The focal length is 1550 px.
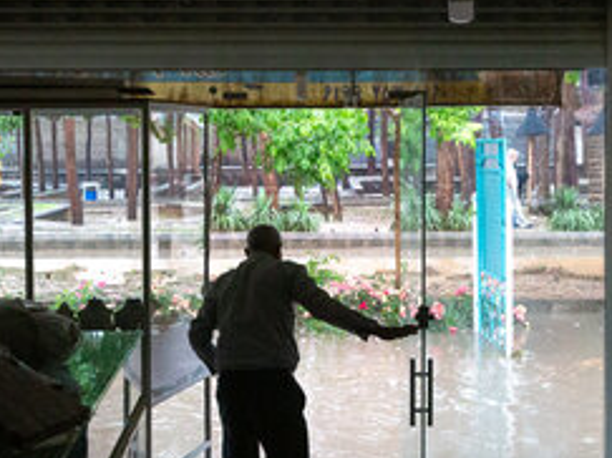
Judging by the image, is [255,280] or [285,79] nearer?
[255,280]

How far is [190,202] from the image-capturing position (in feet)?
23.7

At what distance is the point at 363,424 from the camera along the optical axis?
34.8 feet

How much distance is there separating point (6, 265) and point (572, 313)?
692 cm

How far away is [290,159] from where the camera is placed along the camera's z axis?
1189 centimetres

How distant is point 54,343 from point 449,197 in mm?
5262

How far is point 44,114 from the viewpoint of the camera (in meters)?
6.23

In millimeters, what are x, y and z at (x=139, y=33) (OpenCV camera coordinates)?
(-831, -974, 7774)

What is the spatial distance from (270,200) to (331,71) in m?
5.37

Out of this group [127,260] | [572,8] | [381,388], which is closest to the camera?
[127,260]

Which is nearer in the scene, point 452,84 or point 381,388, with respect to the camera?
point 452,84

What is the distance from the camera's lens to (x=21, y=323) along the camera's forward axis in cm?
446

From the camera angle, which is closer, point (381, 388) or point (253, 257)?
point (253, 257)

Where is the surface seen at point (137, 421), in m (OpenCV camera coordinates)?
(-0.54, 0.62, 4.97)

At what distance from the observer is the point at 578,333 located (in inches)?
466

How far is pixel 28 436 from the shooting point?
3242 millimetres

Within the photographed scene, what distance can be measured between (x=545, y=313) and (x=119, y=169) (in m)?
6.33

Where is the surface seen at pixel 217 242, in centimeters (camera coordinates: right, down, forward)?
(-73, 12, 1285)

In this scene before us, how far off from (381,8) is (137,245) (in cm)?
218

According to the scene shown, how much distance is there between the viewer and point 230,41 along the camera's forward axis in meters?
7.82

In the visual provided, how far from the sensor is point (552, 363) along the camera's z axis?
10998 mm

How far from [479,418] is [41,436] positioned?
5.71 m

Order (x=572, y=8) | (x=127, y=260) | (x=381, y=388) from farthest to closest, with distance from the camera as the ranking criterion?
(x=381, y=388), (x=572, y=8), (x=127, y=260)
